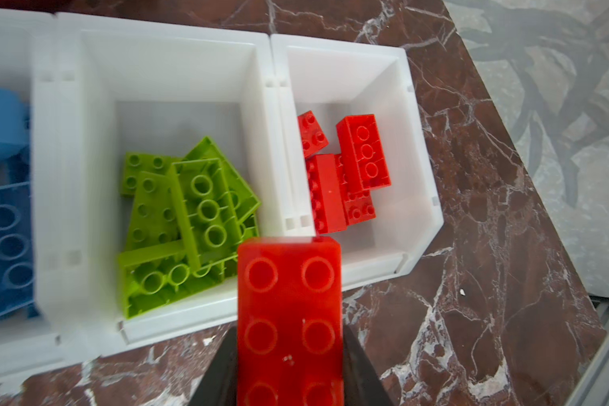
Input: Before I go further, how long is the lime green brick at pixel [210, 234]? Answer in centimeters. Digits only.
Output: 6.4
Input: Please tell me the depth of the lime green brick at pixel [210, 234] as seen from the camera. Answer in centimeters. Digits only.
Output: 17.2
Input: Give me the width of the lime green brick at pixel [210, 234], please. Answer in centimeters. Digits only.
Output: 3.6
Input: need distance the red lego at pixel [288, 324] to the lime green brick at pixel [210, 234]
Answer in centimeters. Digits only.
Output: 10.6
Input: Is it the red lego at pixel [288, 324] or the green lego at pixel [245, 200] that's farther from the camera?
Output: green lego
